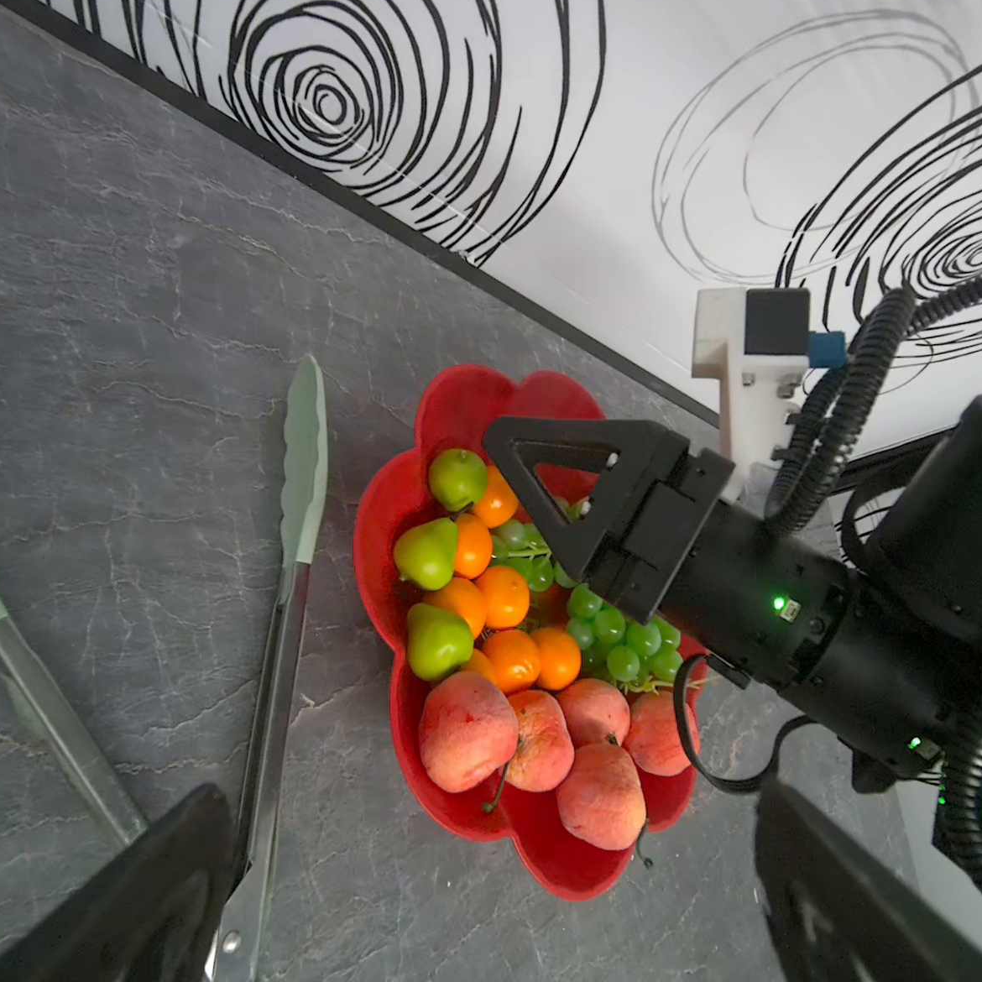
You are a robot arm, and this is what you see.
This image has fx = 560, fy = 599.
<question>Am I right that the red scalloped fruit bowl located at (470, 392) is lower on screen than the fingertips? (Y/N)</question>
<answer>N</answer>
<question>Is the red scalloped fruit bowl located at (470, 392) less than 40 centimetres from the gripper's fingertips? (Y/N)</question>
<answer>Y</answer>
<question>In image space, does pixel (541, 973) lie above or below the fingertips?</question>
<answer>below</answer>
